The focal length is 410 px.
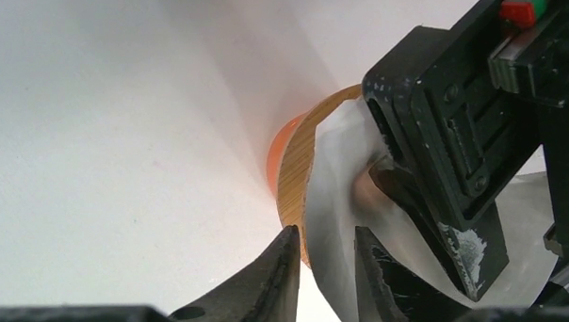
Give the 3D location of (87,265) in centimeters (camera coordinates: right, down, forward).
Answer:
(-14.2, 7.7, 30.6)

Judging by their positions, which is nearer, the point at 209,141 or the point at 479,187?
the point at 479,187

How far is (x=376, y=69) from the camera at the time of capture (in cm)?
8.6

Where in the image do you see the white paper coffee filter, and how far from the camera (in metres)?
(340,193), 0.144 metres

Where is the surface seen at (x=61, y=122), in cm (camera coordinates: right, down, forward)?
(-15.2, -2.6, 29.8)

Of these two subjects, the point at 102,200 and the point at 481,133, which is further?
the point at 102,200

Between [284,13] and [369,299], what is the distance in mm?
262

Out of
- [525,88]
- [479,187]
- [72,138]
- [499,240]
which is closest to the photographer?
[525,88]

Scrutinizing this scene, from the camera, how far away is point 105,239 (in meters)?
0.307

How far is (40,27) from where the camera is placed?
293 mm

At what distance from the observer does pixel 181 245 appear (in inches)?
12.34

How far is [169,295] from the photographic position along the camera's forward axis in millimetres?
315

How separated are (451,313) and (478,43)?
54 millimetres

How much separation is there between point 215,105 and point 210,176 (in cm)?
5.3

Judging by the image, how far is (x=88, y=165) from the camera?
302 millimetres

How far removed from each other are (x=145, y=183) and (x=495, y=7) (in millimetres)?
273

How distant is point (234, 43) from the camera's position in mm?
308

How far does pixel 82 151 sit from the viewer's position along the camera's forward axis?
30.1cm
